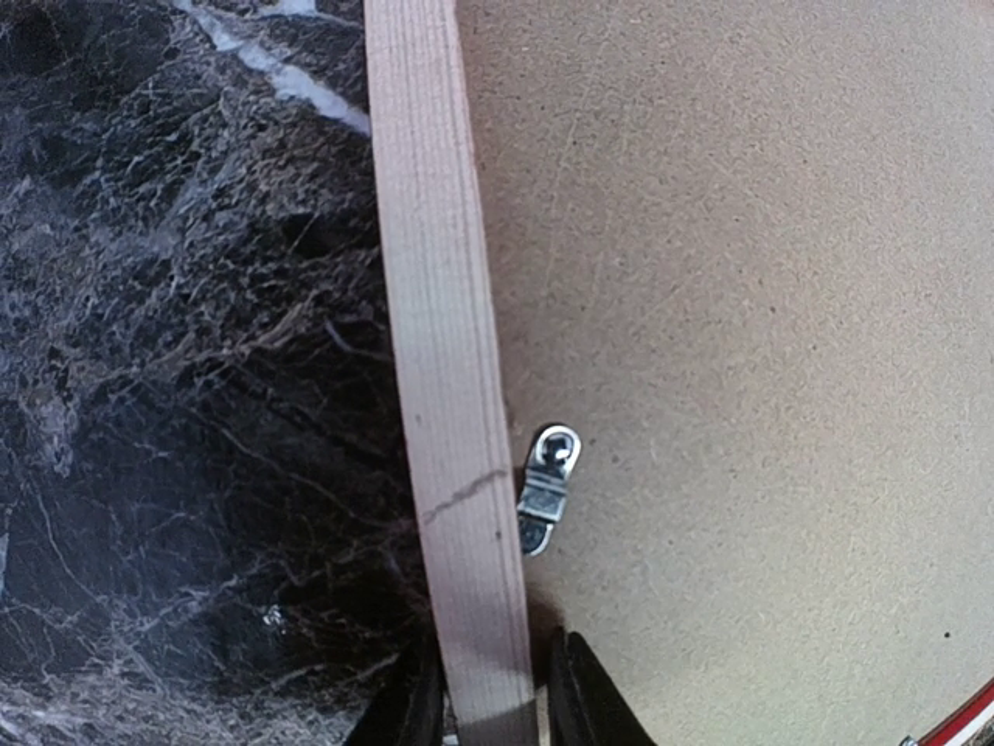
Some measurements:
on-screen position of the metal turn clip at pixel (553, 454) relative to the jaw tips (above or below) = above
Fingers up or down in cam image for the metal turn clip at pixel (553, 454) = up
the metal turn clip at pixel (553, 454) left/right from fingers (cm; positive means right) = 1
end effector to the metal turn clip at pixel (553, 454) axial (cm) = 2
